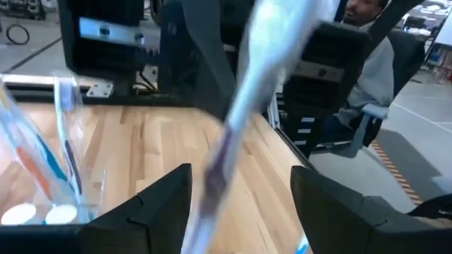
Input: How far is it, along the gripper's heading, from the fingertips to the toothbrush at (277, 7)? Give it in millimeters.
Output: 7 mm
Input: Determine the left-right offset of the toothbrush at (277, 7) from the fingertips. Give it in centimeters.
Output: 1.2 cm to the right
